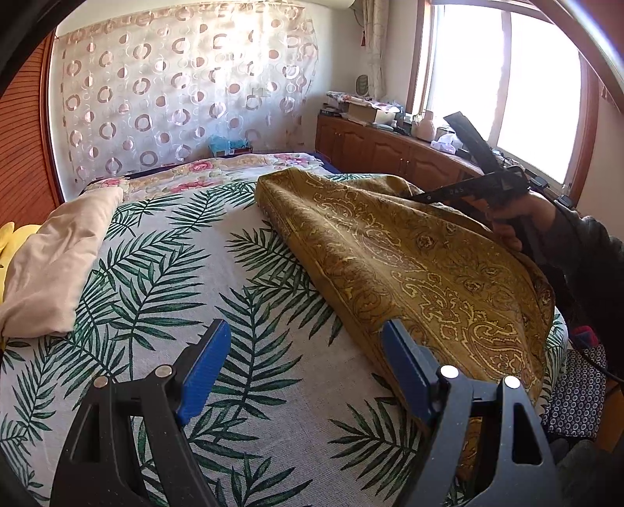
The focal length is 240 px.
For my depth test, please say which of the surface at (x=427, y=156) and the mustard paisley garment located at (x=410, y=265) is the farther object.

the surface at (x=427, y=156)

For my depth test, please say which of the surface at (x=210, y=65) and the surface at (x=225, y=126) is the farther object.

the surface at (x=225, y=126)

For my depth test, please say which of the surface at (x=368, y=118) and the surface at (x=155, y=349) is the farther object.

the surface at (x=368, y=118)

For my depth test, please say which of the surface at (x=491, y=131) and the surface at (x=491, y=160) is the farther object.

the surface at (x=491, y=131)

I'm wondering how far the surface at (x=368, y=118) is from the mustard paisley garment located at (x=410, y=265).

approx. 171.4 cm

